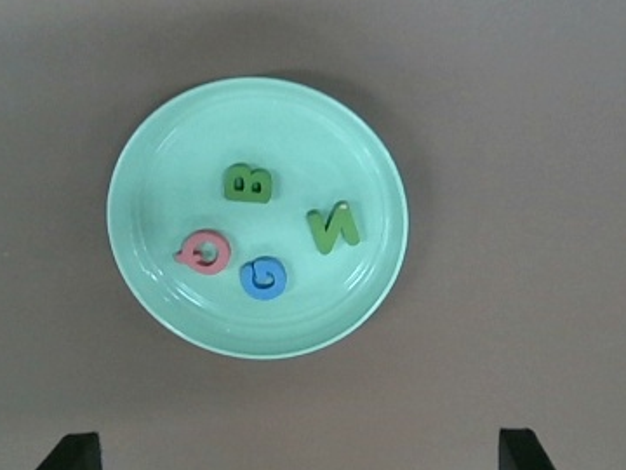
**depth of the green plate at (x=159, y=187)**
46 centimeters

**What's the depth to pixel (x=253, y=213)?**
47 centimeters

**What's the distance to pixel (x=310, y=401) from the camera position?**
52 centimeters

**I need to know if pixel (x=268, y=124) is closer than 29 centimeters to the camera.**
No

